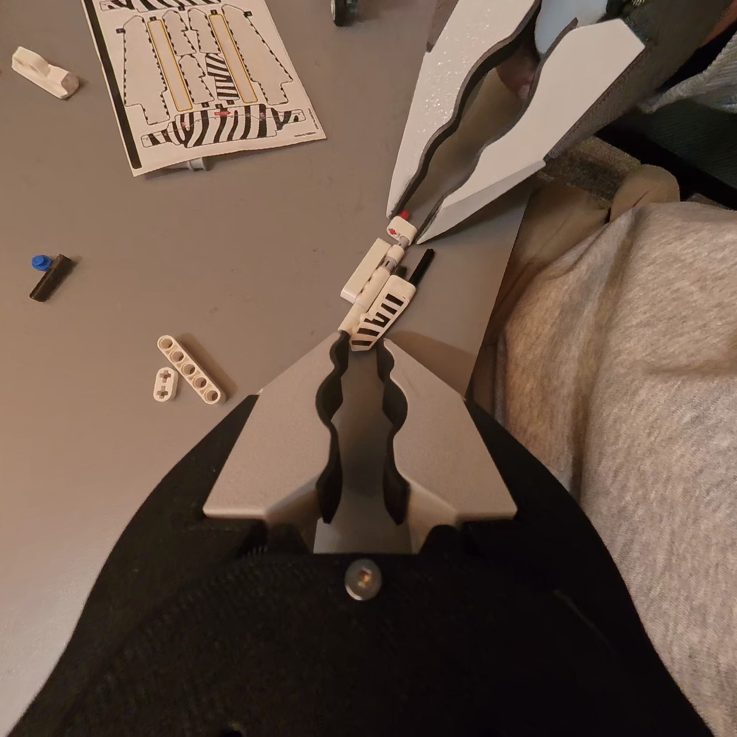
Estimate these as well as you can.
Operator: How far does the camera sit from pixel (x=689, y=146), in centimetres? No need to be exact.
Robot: 29 centimetres
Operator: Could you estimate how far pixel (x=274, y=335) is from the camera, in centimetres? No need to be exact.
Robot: 15 centimetres
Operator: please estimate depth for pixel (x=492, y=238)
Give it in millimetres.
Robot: 179 millimetres
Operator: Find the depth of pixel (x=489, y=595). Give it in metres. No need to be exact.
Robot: 0.05 metres
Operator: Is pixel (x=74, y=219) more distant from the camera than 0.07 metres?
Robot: yes
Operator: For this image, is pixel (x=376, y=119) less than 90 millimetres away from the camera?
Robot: no
